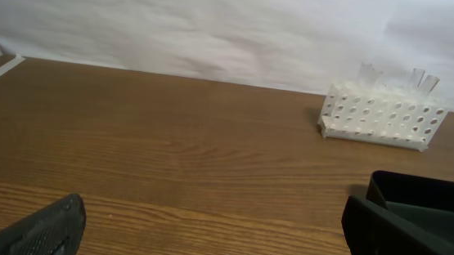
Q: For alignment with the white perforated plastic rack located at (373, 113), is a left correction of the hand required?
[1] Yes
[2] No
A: [2]
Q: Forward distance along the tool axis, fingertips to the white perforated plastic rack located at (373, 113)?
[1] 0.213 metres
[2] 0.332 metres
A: [2]
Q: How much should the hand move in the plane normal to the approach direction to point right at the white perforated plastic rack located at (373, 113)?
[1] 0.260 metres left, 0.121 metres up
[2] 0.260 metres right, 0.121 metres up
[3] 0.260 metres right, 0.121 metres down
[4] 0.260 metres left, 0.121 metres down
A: [3]
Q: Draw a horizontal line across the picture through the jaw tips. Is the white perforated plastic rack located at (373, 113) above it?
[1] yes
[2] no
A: [1]
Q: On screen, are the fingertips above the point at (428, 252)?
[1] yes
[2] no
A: [1]
